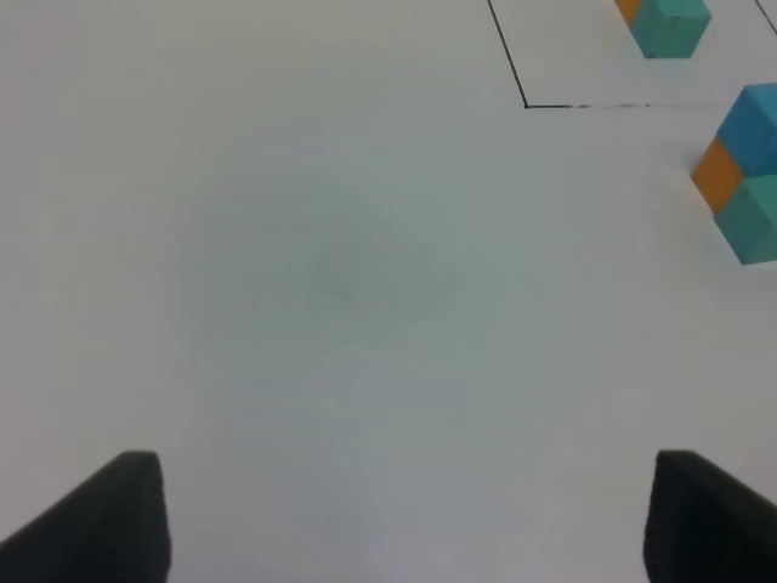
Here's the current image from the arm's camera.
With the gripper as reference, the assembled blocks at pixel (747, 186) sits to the right.
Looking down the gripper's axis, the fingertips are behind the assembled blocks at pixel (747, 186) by 33.8 centimetres.
